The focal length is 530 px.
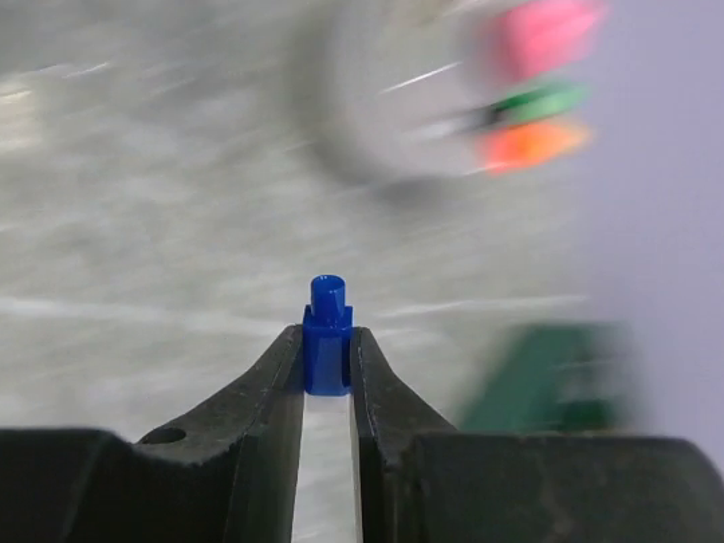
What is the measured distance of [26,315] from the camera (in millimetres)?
270

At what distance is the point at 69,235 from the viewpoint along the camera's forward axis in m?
0.282

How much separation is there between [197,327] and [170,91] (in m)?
0.148

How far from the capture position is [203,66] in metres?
0.332

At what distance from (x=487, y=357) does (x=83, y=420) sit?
0.386 meters

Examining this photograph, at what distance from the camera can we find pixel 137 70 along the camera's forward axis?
304 mm

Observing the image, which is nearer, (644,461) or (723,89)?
(644,461)

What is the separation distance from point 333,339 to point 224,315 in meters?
0.233

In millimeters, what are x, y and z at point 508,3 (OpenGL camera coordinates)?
(88, 162, -318)

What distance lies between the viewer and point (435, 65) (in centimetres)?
32.9

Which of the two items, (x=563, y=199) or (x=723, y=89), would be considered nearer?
(x=723, y=89)

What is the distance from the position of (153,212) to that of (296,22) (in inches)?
7.00

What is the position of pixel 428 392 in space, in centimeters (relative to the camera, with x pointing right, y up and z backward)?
(6.3, -11.4, -50.3)

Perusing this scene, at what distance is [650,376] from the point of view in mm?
597

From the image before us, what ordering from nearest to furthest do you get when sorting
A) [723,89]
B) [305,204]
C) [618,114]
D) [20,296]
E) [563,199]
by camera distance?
[20,296] → [305,204] → [723,89] → [618,114] → [563,199]

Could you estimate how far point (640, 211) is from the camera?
22.33 inches

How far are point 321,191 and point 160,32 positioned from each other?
15.2 centimetres

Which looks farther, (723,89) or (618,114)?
(618,114)

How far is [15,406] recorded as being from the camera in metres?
0.268

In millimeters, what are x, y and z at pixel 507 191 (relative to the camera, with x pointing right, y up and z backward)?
(159, 88, -581)

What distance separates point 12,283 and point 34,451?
28.2 centimetres

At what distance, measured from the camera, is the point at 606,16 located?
54.8cm

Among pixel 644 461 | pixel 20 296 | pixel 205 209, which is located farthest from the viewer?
pixel 205 209
